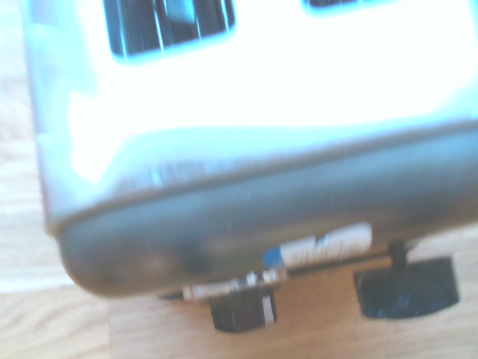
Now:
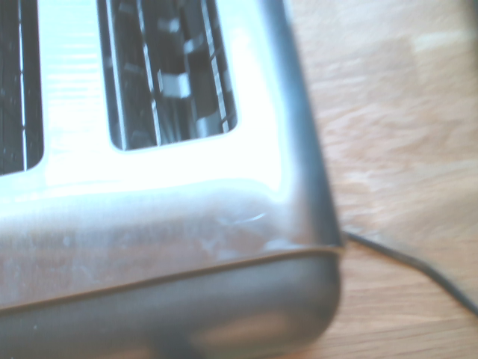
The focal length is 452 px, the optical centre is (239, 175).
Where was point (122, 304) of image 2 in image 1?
[324, 178]
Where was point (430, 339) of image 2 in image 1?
out of view
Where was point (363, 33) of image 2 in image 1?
out of view
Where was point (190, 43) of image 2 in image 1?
out of view
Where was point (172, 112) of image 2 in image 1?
hidden
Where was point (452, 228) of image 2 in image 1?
out of view
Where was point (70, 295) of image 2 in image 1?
[279, 171]
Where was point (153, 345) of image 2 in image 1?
[351, 215]
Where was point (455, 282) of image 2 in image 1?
out of view
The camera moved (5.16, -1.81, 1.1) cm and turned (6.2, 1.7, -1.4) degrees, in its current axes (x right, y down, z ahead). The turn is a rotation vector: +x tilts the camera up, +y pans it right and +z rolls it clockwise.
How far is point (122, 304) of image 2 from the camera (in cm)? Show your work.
Match in image 1: (324, 178)
Lens distortion: small
With the camera's turn undone = (324, 178) rotated by (-6.2, -1.7, 1.4) degrees = (310, 229)
Shift in x = 310 − 122 = 188 px
Pixels from centre = 310 − 239 = 71 px
Depth = (focal length × move right − pixels from centre × move ahead) ÷ shift = (452 × 5.16 − 71 × 1.1) ÷ 188 = (2332.32 − 78.1) ÷ 188 = 2254.22 ÷ 188 = 12.0 cm
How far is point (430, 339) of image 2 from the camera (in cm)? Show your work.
Match in image 1: out of view, so can't triangulate
Estimated depth ≈ 27.9 cm
